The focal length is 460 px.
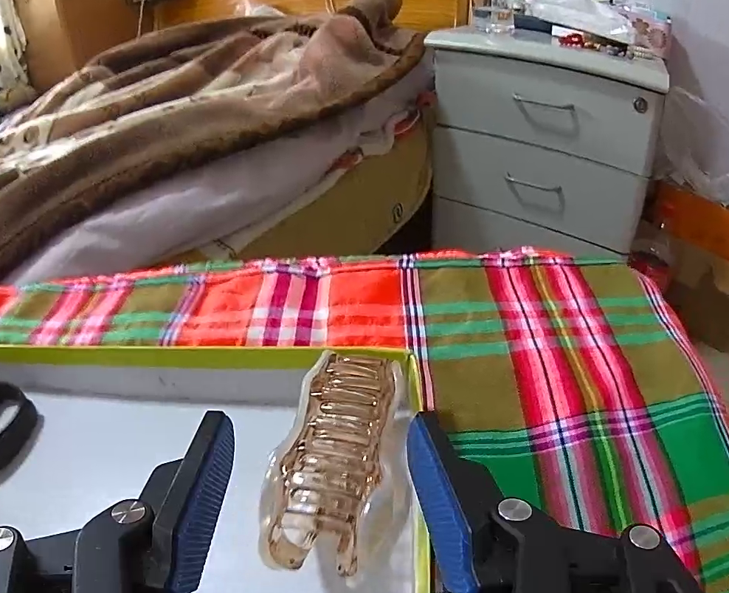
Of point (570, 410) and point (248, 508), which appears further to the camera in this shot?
point (570, 410)

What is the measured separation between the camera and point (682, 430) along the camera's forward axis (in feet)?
0.564

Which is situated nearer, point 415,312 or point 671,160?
point 415,312

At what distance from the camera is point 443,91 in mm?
707

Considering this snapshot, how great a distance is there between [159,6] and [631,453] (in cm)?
210.0

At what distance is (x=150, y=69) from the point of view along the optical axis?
992 mm

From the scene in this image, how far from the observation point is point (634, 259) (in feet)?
2.643

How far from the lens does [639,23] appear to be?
25.66 inches

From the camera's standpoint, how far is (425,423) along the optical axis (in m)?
0.110

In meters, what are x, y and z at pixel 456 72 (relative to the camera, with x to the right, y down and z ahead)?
(0.158, -0.366, 0.673)

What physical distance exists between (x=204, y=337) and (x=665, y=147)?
0.931 meters

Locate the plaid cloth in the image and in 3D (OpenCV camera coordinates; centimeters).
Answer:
(564, 391), at (9.6, 4.4, 19.8)

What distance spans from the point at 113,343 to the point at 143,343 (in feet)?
0.070

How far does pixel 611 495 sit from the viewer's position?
155 millimetres

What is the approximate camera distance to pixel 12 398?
196mm

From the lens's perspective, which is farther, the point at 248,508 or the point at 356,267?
the point at 356,267

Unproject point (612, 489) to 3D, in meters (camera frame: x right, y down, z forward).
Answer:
(0.105, 0.078, 0.157)

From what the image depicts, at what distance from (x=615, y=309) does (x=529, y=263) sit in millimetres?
62
